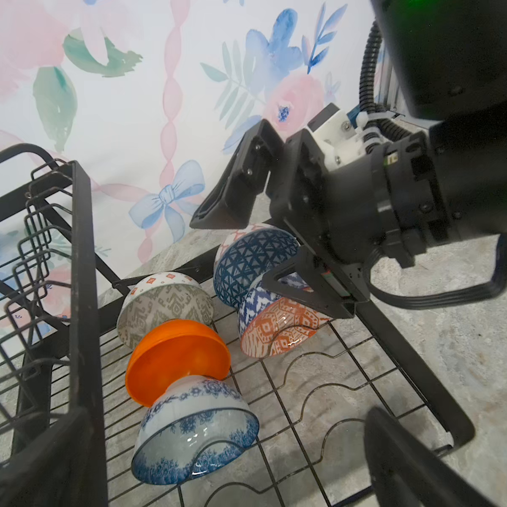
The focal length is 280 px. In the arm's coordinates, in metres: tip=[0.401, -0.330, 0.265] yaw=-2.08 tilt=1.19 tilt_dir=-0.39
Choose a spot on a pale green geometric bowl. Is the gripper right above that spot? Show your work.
Pale green geometric bowl: pixel (164, 306)
Spot straight below the gripper: (296, 488)
Gap right in the picture ~ -0.107 m
Gap up in the picture ~ 0.145 m
Picture right, in the arm's axes = (cos(yaw), sin(yaw)) = (cos(-2.08), sin(-2.08)) = (-0.487, -0.873)
Picture up, in the arm's axes = (-sin(yaw), cos(yaw)) = (0.873, -0.487)
Move = gap right * picture right + gap up * picture up = -0.107 * (-0.487, -0.873) + 0.145 * (0.873, -0.487) = (0.179, 0.023) m
New position = tip + move = (0.401, -0.330) + (0.179, 0.023) = (0.580, -0.307) m
Distance to move = sqrt(0.179**2 + 0.023**2) = 0.180 m
Lined up (within 0.02 m)? 0.180 >= 0.02, so no
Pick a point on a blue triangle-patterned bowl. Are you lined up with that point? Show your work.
Blue triangle-patterned bowl: pixel (255, 263)
Spot straight below the gripper: (296, 488)
Gap right in the picture ~ -0.003 m
Gap up in the picture ~ 0.174 m
Picture right, in the arm's axes = (cos(yaw), sin(yaw)) = (cos(-2.08), sin(-2.08)) = (-0.487, -0.873)
Picture up, in the arm's axes = (-sin(yaw), cos(yaw)) = (0.873, -0.487)
Move = gap right * picture right + gap up * picture up = -0.003 * (-0.487, -0.873) + 0.174 * (0.873, -0.487) = (0.153, -0.082) m
New position = tip + move = (0.401, -0.330) + (0.153, -0.082) = (0.554, -0.412) m
Distance to move = sqrt(0.153**2 + (-0.082)**2) = 0.174 m
Lined up (within 0.02 m)? 0.174 >= 0.02, so no
